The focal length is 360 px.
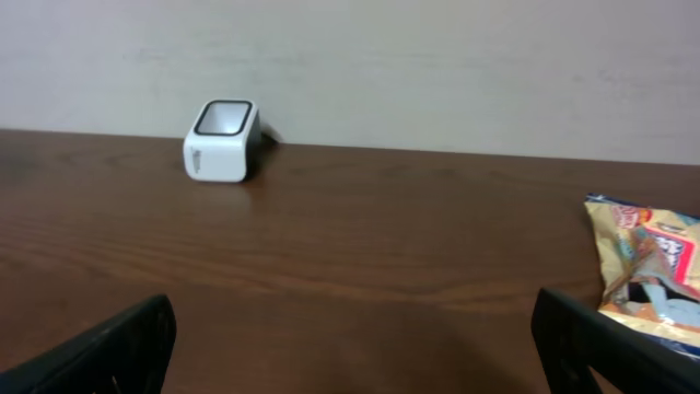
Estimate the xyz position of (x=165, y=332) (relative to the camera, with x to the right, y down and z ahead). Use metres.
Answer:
(-0.046, 0.035, 0.090)

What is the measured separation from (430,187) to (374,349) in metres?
0.270

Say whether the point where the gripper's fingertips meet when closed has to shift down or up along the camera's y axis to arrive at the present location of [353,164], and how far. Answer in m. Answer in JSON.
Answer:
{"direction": "up", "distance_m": 0.082}

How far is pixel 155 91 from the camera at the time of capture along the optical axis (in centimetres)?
60.0

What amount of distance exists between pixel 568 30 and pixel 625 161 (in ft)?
0.813

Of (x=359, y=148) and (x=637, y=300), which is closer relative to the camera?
(x=637, y=300)

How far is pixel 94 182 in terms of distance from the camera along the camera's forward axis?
0.503 metres

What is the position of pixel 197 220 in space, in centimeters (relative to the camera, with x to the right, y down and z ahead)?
(-17.8, 3.0, 42.3)

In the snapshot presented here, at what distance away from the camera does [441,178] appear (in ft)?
1.693

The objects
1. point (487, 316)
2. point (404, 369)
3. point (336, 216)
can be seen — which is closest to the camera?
point (404, 369)

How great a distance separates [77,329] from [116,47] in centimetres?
47.5

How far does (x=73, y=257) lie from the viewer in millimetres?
366

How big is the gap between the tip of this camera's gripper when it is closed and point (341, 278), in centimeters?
25.4

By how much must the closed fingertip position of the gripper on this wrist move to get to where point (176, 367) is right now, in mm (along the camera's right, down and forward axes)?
(-127, 94, 169)

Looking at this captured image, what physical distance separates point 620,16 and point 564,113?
0.139 m

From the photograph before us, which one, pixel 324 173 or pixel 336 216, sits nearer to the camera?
pixel 336 216

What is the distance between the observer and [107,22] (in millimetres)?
554

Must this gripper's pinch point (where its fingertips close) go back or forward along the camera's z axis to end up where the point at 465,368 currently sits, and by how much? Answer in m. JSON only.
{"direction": "forward", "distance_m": 0.171}

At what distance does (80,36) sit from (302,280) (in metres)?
0.566

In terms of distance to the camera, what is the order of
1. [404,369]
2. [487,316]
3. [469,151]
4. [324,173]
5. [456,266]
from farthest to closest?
1. [469,151]
2. [324,173]
3. [456,266]
4. [487,316]
5. [404,369]

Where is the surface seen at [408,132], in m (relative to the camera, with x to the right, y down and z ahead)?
(0.101, -0.102, 0.582)

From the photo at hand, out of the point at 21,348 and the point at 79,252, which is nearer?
the point at 21,348

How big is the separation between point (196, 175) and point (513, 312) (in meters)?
0.421

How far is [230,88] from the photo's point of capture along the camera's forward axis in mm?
581

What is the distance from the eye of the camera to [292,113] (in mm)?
589

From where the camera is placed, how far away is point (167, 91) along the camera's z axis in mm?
597

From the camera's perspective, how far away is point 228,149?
46.8cm
